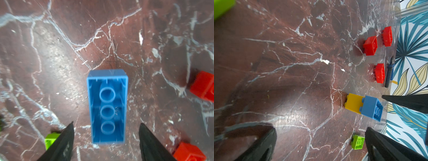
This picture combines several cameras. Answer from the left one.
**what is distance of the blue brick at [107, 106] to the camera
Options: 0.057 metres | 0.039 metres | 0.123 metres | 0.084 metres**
0.084 metres

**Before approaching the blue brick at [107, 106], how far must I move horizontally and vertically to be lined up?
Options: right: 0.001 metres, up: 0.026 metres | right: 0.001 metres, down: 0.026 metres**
right: 0.001 metres, up: 0.026 metres

